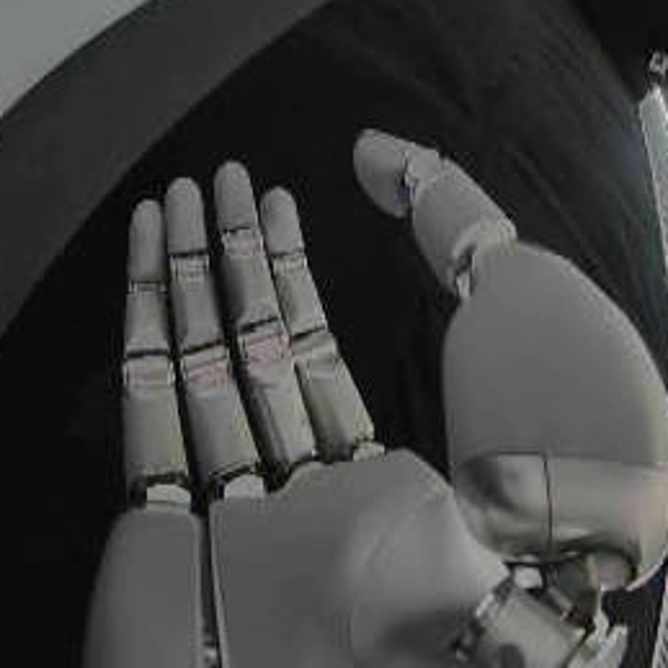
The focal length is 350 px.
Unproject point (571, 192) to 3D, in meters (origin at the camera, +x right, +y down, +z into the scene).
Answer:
(0.881, -0.400, 1.052)

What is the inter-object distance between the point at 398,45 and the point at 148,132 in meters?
0.862

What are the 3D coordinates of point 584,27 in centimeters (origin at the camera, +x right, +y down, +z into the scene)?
(172.3, -166.9, 159.6)

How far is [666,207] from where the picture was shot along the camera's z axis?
1.470 m

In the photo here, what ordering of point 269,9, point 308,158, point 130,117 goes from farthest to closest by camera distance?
1. point 308,158
2. point 269,9
3. point 130,117

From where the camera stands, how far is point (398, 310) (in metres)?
0.684

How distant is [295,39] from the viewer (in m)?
0.687

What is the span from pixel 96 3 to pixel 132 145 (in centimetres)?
11.3

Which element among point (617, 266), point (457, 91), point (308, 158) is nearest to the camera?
point (308, 158)

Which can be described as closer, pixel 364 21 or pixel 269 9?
pixel 269 9

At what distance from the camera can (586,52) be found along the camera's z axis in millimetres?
1493

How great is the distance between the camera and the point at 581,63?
1393 mm

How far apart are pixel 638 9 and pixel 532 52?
1.494 metres

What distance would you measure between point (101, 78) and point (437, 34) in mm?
1096

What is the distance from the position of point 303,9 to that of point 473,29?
3.535 ft

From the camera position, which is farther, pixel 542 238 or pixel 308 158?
pixel 542 238

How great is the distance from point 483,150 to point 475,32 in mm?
472

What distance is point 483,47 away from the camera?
98.6cm

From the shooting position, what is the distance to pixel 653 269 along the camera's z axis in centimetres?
131.2

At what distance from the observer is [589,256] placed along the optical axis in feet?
3.381

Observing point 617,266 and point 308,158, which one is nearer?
point 308,158

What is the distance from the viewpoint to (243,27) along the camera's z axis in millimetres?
223

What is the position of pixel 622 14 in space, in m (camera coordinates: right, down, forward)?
(2.048, -1.772, 1.458)
